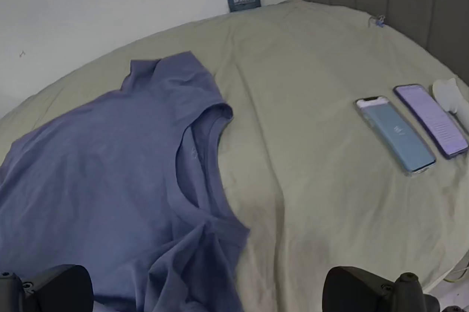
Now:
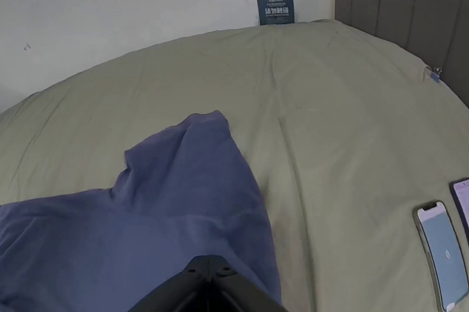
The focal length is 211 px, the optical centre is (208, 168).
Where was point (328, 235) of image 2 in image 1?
[276, 119]
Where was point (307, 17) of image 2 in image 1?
[272, 0]
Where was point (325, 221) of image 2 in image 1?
[273, 112]
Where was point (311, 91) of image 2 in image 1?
[264, 45]
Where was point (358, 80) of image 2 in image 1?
[306, 34]
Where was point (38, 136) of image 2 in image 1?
[42, 117]
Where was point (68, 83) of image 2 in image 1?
[63, 80]
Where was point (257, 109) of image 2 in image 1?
[220, 61]
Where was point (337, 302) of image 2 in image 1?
[291, 160]
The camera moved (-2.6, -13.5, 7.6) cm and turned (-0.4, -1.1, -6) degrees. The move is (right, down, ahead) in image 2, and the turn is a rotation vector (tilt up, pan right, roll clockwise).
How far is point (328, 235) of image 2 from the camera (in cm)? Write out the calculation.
Same point in image 1: (276, 119)
Lens distortion: too large to triangulate
Estimated depth ≈ 20.4 cm
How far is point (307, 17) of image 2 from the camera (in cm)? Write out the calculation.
Same point in image 1: (272, 0)
Lens distortion: too large to triangulate
Estimated depth ≈ 79.9 cm
